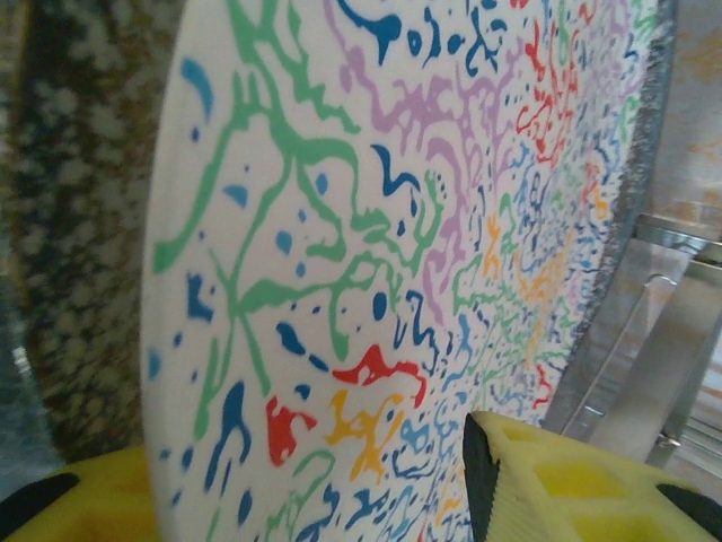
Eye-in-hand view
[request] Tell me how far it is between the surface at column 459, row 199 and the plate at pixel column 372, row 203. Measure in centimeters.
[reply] About 3.5 centimeters apart.
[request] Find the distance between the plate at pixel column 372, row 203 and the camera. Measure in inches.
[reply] Around 3.5 inches.
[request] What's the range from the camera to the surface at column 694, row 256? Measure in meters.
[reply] Close to 0.317 meters.
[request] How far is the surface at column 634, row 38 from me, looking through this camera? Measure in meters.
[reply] It's 0.187 meters away.
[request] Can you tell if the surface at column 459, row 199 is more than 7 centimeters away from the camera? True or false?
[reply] True.
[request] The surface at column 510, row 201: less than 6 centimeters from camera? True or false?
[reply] False.
